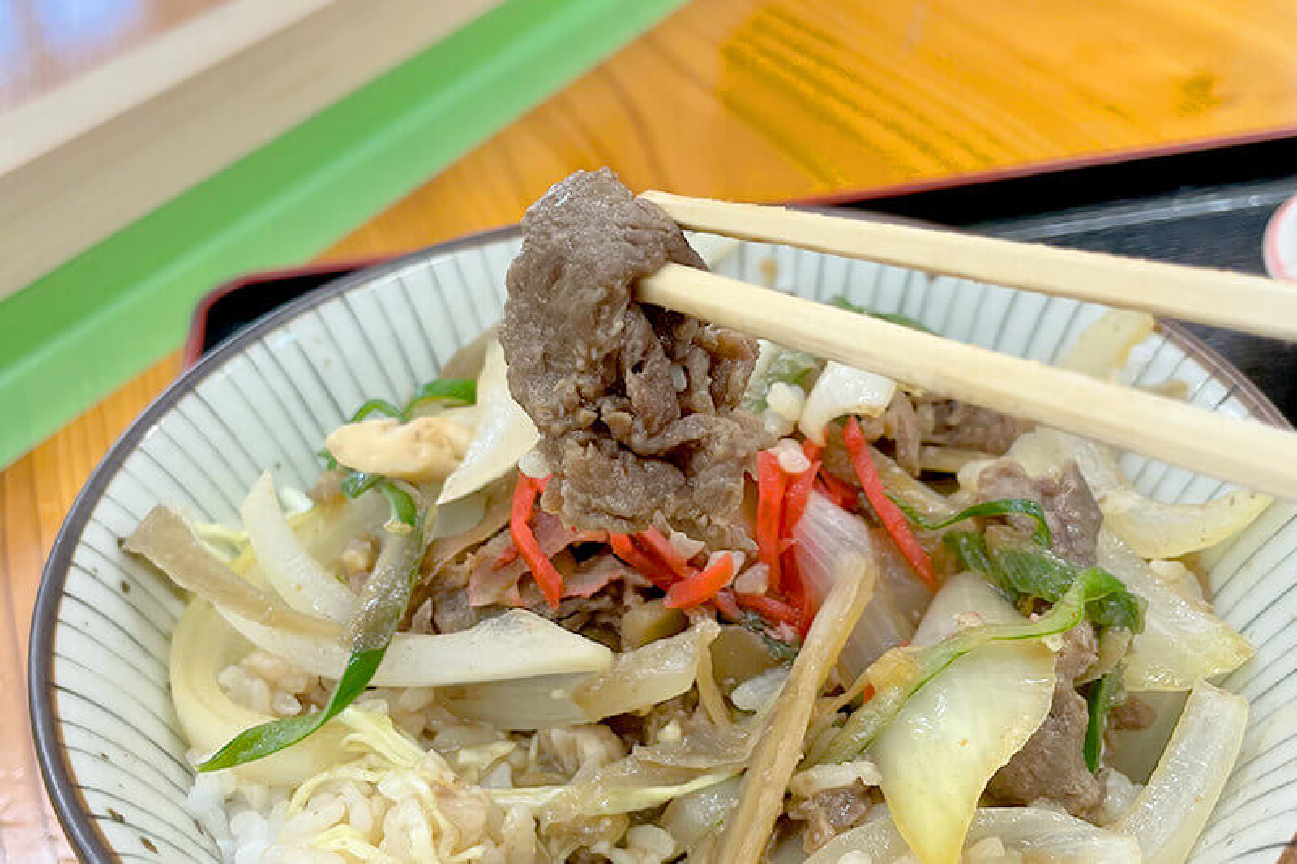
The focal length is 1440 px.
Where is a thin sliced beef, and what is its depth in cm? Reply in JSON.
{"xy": [623, 370], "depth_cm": 16.9}
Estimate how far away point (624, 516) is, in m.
0.17
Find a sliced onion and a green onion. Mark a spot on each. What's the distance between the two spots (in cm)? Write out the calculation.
Sliced onion: at (446, 652), depth ≈ 20.1 cm
Green onion: at (949, 652), depth ≈ 18.4 cm
Offset in the image plane ≈ 6.7 cm
Depth offset = 20.1 − 18.4 = 1.7 cm
Straight-line distance = √(offset in the image plane² + depth offset²) = √(6.7² + 1.7²) = 6.9 cm
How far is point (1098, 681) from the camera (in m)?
0.20
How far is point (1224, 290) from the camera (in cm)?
14.2
